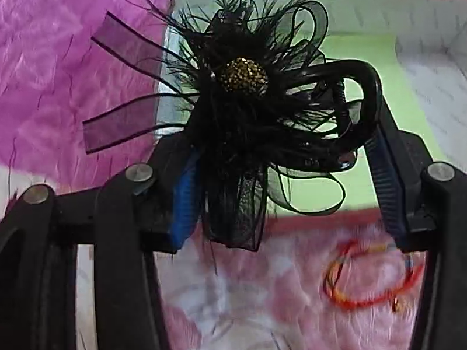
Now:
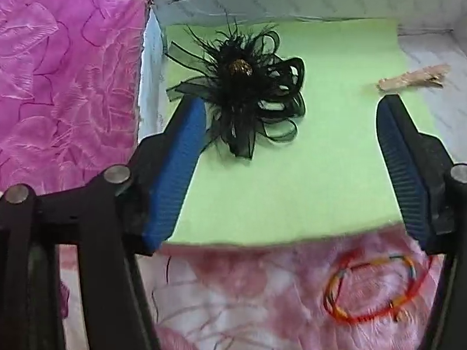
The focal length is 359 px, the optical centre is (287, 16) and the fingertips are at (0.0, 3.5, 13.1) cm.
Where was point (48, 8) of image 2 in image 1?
[74, 10]
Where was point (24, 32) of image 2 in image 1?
[49, 29]
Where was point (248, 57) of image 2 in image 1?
[258, 60]
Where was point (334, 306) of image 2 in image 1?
[334, 290]
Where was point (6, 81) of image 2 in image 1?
[28, 71]
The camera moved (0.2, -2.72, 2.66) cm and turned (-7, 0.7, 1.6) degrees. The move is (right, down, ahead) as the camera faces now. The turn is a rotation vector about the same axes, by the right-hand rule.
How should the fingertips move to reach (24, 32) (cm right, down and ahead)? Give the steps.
In image 1: (49, 29)
Lens distortion: large, but it has little effect on this depth
Without the rotation = (49, 29) rotated by (7, -0.7, -1.6) degrees = (42, -8)
Parallax in y = -8 - 32 = -40 px
Pixels from centre = -8 - 16 = -24 px
Depth = (focal length * move down - pixels from centre * move ahead) / parallax = (359 * (-2.72) - (-24) * 2.66) / (-40) = (-976.48 - (-63.84)) / (-40) = -912.64 / (-40) = 22.8 cm
Right of the camera ~ -20.8 cm
Down from the camera ~ 1.3 cm
From the fingertips = (right, down, depth) - fingertips = (-20.8, 1.3, 22.8) - (0.0, 3.5, 13.1) = (-20.8, -2.2, 9.7) cm
Would closing now pinch that exact spot? no
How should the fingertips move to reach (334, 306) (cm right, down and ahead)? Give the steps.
In image 1: (334, 290)
Lens distortion: too large to triangulate
Depth by eye ~ 15.3 cm
Right of the camera ~ 2.7 cm
Down from the camera ~ 16.5 cm
From the fingertips = (right, down, depth) - fingertips = (2.7, 16.5, 15.3) - (0.0, 3.5, 13.1) = (2.7, 13.0, 2.2) cm
Would closing now pinch that exact spot? no
